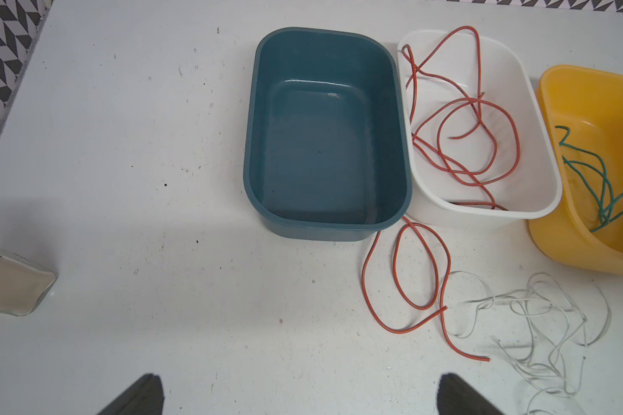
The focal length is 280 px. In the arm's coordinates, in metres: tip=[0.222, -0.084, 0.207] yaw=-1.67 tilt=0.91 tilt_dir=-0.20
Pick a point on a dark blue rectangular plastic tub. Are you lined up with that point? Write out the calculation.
Dark blue rectangular plastic tub: pixel (325, 169)
Spot straight below the gripper: (256, 370)
Error right in the picture ≈ 0.084 m
Error up in the picture ≈ 0.220 m
Picture right, in the arm's axes = (cos(yaw), sin(yaw)) = (cos(-1.67), sin(-1.67)) = (-0.099, -0.995)
Picture up, in the arm's axes = (-sin(yaw), cos(yaw)) = (0.995, -0.099)
Move = error right * picture right + error up * picture up = 0.084 * (-0.099, -0.995) + 0.220 * (0.995, -0.099) = (0.211, -0.105) m
Target = tip + move = (0.222, -0.084) + (0.211, -0.105) = (0.433, -0.189) m
Distance to move = sqrt(0.211^2 + (-0.105)^2) = 0.236 m
Lined up (within 0.02 m)? 0.236 >= 0.02, so no
